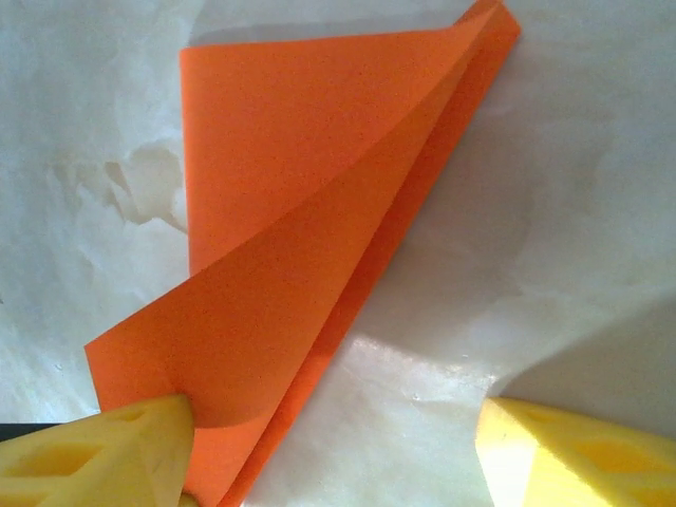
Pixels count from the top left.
claw alignment to the orange paper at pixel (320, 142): 0.2 in to the left, 2.2 in up
the orange paper along-axis offset from the gripper tips: 1.1 in
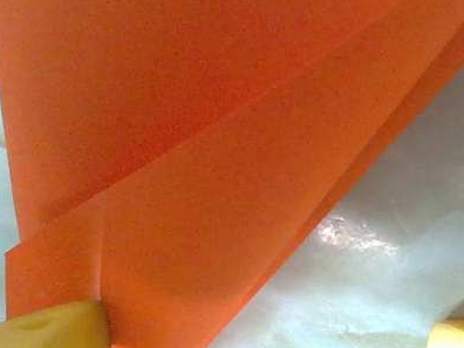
claw alignment to the orange paper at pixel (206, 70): 0.6 in to the left, 2.0 in up
the orange paper along-axis offset from the gripper tips: 0.2 in
